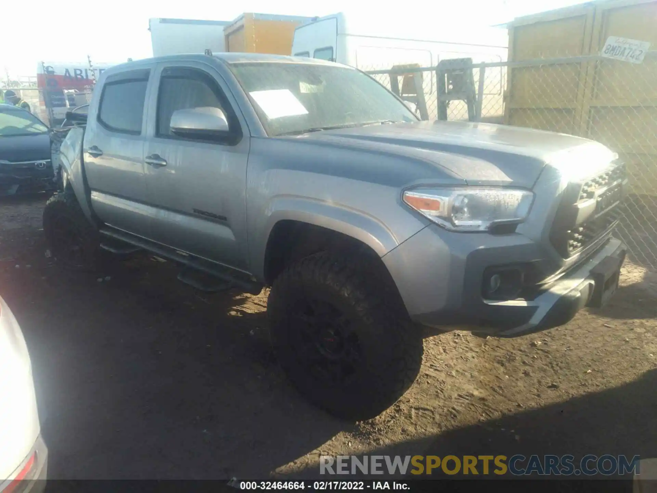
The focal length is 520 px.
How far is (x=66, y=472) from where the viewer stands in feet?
7.97

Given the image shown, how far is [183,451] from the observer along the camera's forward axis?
2.55m

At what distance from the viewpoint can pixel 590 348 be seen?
3.44m

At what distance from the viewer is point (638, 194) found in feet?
18.7

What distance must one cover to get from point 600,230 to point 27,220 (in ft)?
23.6

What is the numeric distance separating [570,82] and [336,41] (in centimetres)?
349

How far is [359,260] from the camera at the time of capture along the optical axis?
2.57m

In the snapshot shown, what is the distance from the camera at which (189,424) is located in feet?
9.04

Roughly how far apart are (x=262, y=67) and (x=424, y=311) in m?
1.99

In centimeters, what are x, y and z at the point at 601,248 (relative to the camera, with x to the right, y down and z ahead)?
(148, 1, 284)

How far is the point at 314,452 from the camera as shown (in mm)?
2543

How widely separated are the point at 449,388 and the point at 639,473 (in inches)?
40.0

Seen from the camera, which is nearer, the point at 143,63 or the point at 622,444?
the point at 622,444

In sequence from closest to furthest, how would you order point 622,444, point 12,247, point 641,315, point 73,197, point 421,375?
point 622,444 → point 421,375 → point 641,315 → point 73,197 → point 12,247

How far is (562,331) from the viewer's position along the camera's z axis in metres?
3.68

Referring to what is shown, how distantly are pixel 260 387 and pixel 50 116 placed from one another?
16.0m

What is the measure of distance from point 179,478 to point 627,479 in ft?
6.66

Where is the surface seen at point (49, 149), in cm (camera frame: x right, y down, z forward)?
(-463, -161, 867)

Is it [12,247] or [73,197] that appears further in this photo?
[12,247]

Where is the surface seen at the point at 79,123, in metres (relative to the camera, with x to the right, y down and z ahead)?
(-3.31, -1.64, 6.96)

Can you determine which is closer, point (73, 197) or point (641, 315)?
point (641, 315)

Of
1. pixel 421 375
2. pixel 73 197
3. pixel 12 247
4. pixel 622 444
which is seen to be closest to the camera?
pixel 622 444

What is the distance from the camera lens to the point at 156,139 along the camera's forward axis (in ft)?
11.7
